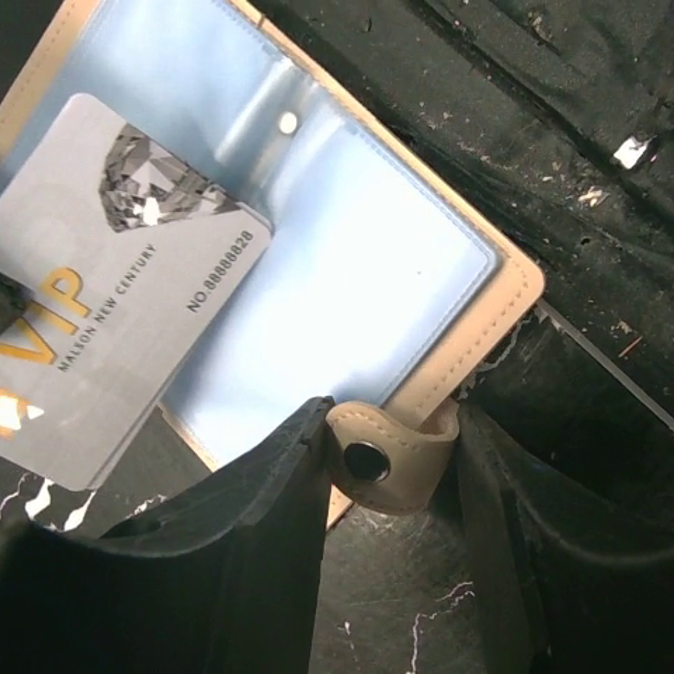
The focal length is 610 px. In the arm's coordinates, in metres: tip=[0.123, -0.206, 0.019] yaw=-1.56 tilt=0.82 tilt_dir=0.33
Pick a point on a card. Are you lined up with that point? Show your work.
Card: at (122, 238)
Going straight down, the gripper lands at: (393, 414)
Error right in the image ≈ -0.062 m
Error up in the image ≈ 0.043 m
Image right, in the arm's axes = (cos(yaw), sin(yaw)) = (cos(-1.56), sin(-1.56)) = (0.011, -1.000)
Image up, in the arm's axes = (-sin(yaw), cos(yaw)) = (1.000, 0.011)
Move = error right · image right + error up · image up = -0.062 · (0.011, -1.000) + 0.043 · (1.000, 0.011) = (0.042, 0.062) m
New position = tip + move = (0.123, -0.206) + (0.042, 0.062) = (0.165, -0.144) m
Distance to move = √(0.042² + 0.062²) = 0.075 m
Lined up (within 0.02 m)? 0.075 ≥ 0.02, so no
